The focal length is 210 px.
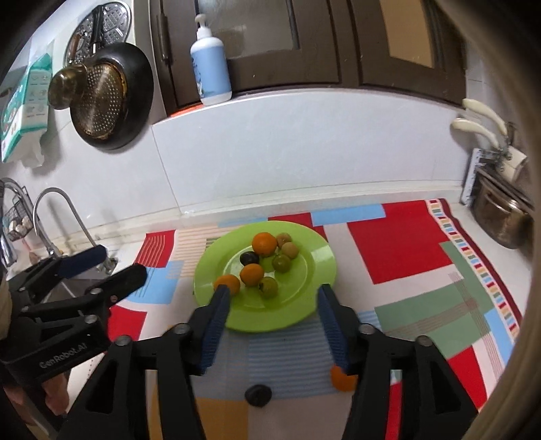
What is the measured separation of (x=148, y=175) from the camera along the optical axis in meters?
0.367

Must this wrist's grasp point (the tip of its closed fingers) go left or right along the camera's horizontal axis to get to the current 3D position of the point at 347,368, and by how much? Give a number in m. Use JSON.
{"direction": "right", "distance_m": 0.027}

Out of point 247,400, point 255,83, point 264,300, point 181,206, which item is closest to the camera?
point 247,400

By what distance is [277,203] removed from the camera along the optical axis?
0.409m

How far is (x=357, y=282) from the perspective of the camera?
0.287 meters

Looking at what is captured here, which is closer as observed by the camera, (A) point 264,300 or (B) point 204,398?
(B) point 204,398

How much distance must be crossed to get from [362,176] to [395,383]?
14.58 inches

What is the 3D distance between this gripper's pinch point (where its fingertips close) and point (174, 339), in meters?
0.075

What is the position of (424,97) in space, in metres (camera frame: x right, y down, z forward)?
(0.356, -0.319, 0.314)

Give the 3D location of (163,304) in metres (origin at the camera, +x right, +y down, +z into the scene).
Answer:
(-0.182, 0.118, 0.294)

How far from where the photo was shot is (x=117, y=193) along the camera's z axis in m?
0.383

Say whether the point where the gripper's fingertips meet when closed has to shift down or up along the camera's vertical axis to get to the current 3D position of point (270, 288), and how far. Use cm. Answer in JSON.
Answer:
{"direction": "down", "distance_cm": 3.8}

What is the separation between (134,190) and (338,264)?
1.459ft

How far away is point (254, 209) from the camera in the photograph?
414mm

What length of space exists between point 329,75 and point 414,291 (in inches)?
16.54

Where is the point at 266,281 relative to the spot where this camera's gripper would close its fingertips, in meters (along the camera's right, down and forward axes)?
(-0.011, 0.028, 0.147)

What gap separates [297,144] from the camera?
0.349 m

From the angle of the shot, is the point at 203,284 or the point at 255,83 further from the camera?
the point at 255,83

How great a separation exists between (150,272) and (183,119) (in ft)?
0.967

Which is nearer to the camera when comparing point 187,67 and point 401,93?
point 187,67

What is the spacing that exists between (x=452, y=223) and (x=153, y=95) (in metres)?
0.685

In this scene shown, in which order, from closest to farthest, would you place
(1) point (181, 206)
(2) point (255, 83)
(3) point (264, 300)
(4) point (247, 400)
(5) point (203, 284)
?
(4) point (247, 400) < (3) point (264, 300) < (5) point (203, 284) < (2) point (255, 83) < (1) point (181, 206)

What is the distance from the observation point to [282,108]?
0.307m

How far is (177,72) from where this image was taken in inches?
11.66

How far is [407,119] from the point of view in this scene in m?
0.306

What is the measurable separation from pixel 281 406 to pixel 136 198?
0.478 metres

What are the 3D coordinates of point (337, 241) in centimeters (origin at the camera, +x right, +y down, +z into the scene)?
(11.5, 1.6, 36.2)
